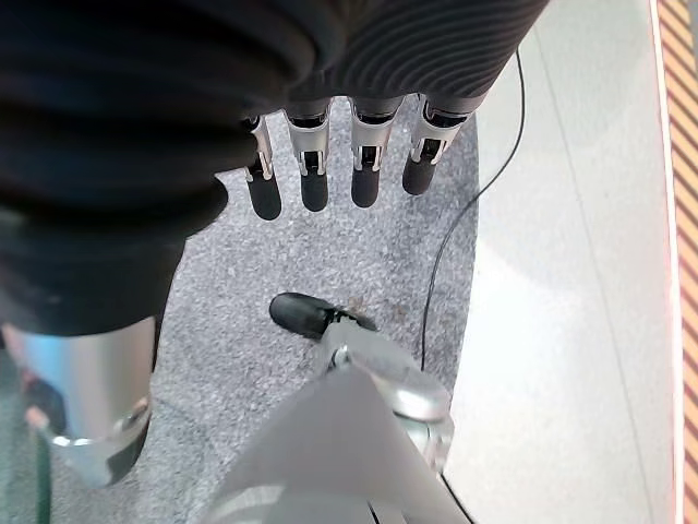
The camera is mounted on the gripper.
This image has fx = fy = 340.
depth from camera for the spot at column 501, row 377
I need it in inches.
Approx. 24.9 in

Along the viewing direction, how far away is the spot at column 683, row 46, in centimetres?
Approx. 78.2 cm

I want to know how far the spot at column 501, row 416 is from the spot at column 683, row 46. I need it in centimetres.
Approx. 96.2 cm

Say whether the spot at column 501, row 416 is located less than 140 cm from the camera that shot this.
Yes

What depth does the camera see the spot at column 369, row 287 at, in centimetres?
Approx. 63.4 cm

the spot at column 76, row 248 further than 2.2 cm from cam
Yes

